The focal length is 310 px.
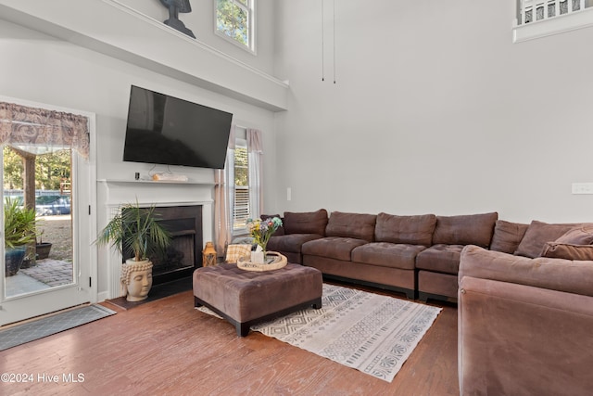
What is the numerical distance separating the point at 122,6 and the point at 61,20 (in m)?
0.69

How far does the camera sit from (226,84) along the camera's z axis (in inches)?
186

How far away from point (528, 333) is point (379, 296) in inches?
86.8

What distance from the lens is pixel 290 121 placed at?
19.2ft

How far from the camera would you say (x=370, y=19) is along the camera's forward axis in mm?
4918

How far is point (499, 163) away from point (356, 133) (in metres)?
2.07

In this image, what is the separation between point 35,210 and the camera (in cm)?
306

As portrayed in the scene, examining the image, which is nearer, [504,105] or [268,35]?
[504,105]

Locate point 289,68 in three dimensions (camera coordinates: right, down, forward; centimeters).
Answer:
(-13, -245, 585)

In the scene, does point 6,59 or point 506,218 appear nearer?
point 6,59

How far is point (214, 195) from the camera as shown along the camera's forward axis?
16.0 ft

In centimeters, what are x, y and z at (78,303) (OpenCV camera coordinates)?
(-235, 114, 334)

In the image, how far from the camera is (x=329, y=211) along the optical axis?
17.6ft

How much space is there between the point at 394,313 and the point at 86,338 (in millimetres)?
2773

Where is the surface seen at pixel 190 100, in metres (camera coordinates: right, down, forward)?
(-1.55, -1.42, 4.54)

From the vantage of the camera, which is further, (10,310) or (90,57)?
(90,57)

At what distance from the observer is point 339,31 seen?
5.23m

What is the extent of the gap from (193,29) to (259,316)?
4178 mm

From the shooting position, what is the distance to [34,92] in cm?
304

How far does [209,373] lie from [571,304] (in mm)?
2067

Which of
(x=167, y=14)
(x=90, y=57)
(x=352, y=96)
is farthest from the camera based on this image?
(x=352, y=96)

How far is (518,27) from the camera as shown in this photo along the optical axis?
378 cm

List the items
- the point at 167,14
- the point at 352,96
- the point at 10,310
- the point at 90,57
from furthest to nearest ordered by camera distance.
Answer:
1. the point at 352,96
2. the point at 167,14
3. the point at 90,57
4. the point at 10,310
